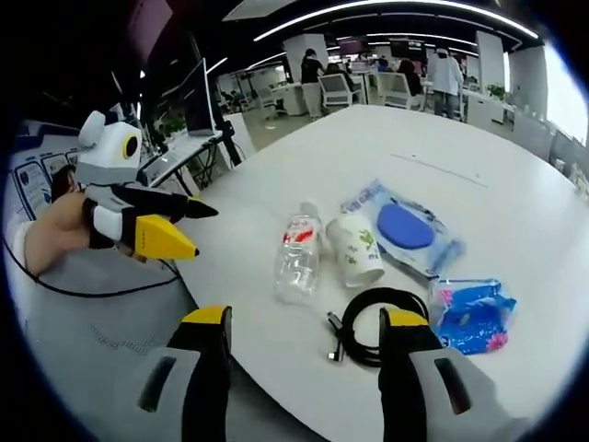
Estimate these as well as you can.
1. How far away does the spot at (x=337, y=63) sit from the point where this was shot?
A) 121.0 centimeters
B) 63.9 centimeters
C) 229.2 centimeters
C
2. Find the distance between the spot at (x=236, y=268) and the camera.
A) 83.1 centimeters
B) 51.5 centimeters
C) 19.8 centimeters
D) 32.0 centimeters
D
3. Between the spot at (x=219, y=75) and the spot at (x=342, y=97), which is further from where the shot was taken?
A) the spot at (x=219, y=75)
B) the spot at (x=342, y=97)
A
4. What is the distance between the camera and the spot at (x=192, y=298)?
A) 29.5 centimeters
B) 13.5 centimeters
A
